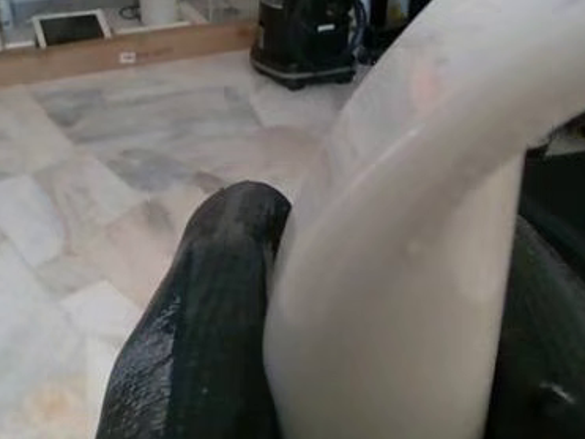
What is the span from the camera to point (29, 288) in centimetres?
115.8

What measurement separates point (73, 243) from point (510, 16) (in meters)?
1.294

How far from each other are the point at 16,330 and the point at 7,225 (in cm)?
32.1

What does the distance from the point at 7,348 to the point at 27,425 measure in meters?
0.164

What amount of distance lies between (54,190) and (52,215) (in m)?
0.100

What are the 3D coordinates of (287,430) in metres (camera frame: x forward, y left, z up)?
(0.061, 0.001, -0.020)

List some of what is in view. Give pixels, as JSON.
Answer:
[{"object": "white looped plastic dustpan handle", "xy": [439, 206]}]

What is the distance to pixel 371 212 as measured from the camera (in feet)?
0.207

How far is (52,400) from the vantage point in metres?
0.966

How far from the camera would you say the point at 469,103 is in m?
0.063

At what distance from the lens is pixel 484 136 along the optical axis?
0.210 feet

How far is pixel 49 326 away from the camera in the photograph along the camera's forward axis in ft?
3.565

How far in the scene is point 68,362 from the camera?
1.024 metres

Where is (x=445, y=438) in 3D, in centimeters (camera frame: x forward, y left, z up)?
(6.2, -1.4, -2.0)

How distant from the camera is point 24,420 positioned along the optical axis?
3.071 feet
